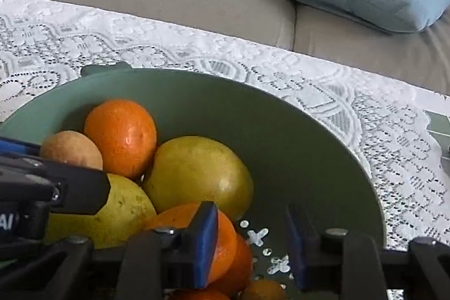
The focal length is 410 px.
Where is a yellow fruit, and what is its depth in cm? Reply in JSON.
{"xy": [191, 168], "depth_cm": 22.1}
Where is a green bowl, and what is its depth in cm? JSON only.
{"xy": [292, 158], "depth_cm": 24.7}
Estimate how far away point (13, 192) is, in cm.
7.6
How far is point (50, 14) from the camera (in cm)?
47.8
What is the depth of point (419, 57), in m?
0.628
